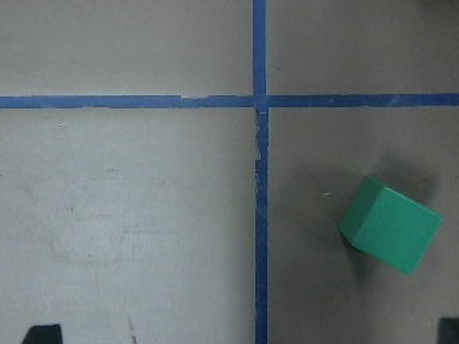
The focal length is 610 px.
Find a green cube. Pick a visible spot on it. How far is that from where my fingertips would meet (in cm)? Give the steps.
Where the fingertips would meet: pixel (245, 334), depth ≈ 16.0 cm
Green cube: pixel (386, 225), depth ≈ 43.5 cm
Ahead = object depth - fingertip depth = 43.5 - 16.0 = 27.5 cm
Right of the fingertips ≈ 12.1 cm
Down from the fingertips ≈ 2.1 cm
Total distance = √(ahead² + right² + down²) = √(27.5² + 12.1² + 2.1²) = 30.1 cm
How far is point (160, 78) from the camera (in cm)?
48.2
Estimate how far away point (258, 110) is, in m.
0.48
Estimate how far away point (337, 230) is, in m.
0.49
